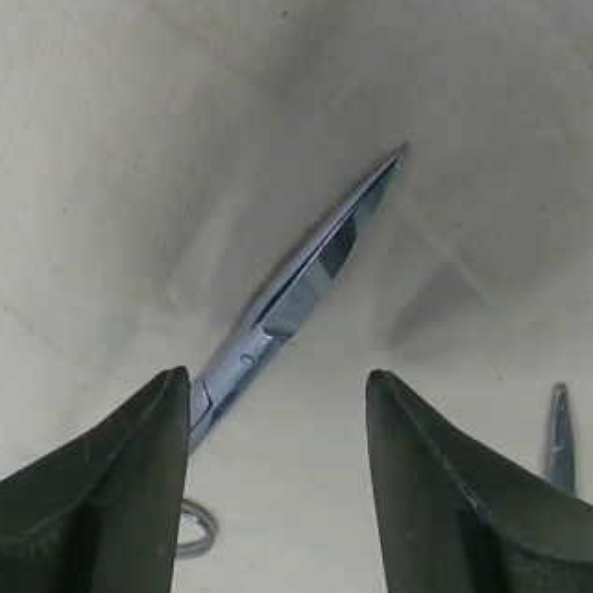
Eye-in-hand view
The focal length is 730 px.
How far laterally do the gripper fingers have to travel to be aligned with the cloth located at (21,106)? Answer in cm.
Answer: 4.8 centimetres to the left
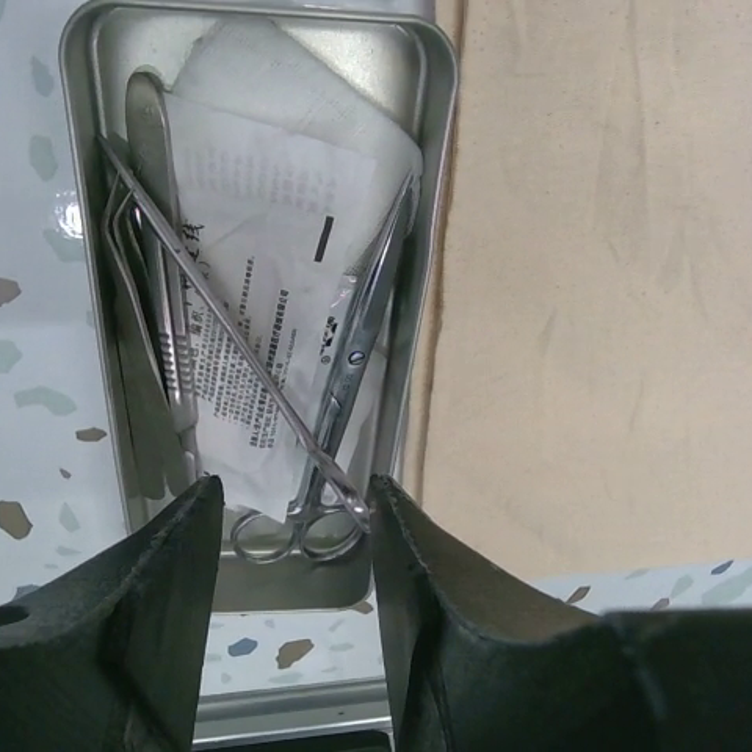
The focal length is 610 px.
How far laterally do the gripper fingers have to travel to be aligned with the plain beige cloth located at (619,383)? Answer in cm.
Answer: 11.5 centimetres to the right
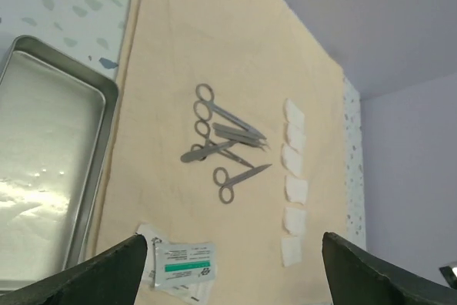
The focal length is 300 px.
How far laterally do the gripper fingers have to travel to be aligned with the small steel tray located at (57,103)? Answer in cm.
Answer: 16.9 centimetres to the left
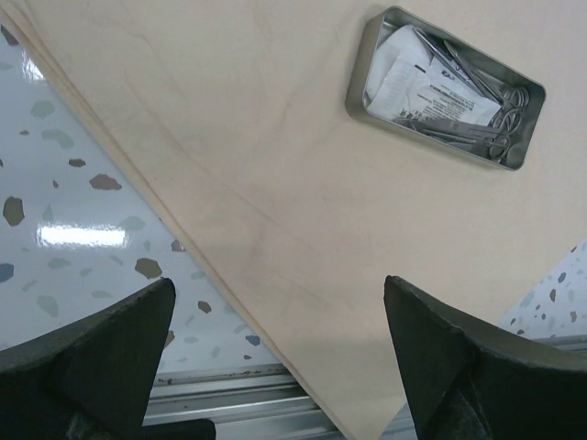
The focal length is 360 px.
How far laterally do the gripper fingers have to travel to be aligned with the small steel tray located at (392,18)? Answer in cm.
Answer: 8.9 centimetres to the right
